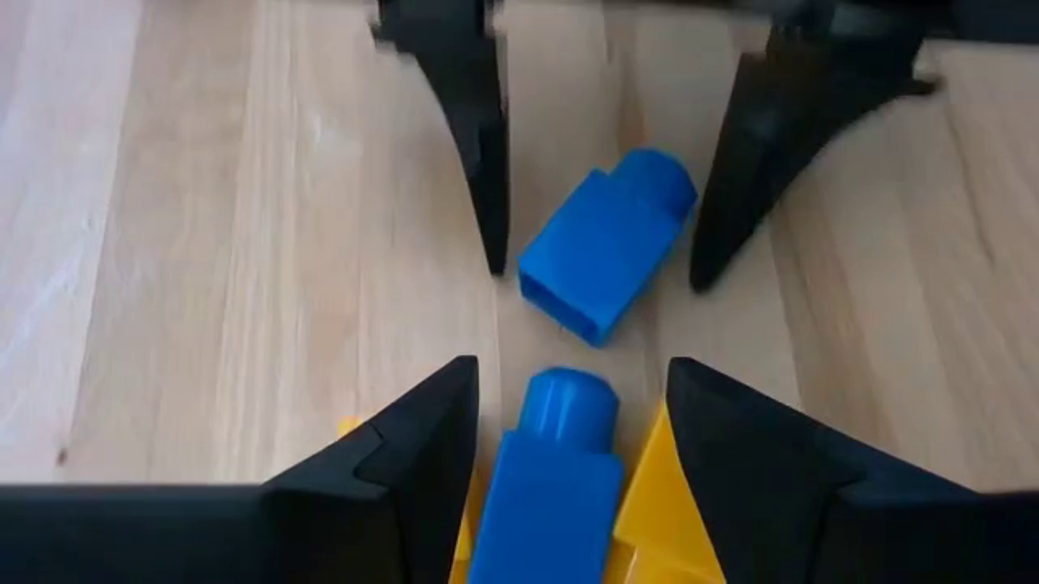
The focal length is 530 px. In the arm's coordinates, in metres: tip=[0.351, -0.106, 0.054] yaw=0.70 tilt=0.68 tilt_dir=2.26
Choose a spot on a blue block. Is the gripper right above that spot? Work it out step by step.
Blue block: pixel (596, 252)
Spot straight below the gripper: (562, 406)
Gap right in the picture: about 0.010 m
Gap up in the picture: about 0.041 m
Picture right, in the arm's axes = (cos(yaw), sin(yaw)) = (cos(0.70), sin(0.70)) = (0.765, 0.644)
Picture up, in the arm's axes = (-sin(yaw), cos(yaw)) = (-0.644, 0.765)
Move = gap right * picture right + gap up * picture up = 0.010 * (0.765, 0.644) + 0.041 * (-0.644, 0.765) = (-0.019, 0.038) m
Target = tip + move = (0.351, -0.106) + (-0.019, 0.038) = (0.332, -0.068) m
Length of the move = sqrt((-0.019)^2 + 0.038^2) = 0.042 m
Lined up (within 0.02 m)? 0.042 >= 0.02, so no
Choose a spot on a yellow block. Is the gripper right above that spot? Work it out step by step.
Yellow block: pixel (661, 553)
Spot straight below the gripper: (562, 406)
Gap right in the picture: about 0.022 m
Gap up in the picture: about -0.036 m
Picture right, in the arm's axes = (cos(yaw), sin(yaw)) = (cos(0.70), sin(0.70)) = (0.765, 0.644)
Picture up, in the arm's axes = (-sin(yaw), cos(yaw)) = (-0.644, 0.765)
Move = gap right * picture right + gap up * picture up = 0.022 * (0.765, 0.644) + (-0.036) * (-0.644, 0.765) = (0.040, -0.013) m
Target = tip + move = (0.351, -0.106) + (0.040, -0.013) = (0.391, -0.119) m
Length of the move = sqrt(0.040^2 + (-0.013)^2) = 0.042 m
Lined up (within 0.02 m)? 0.042 >= 0.02, so no
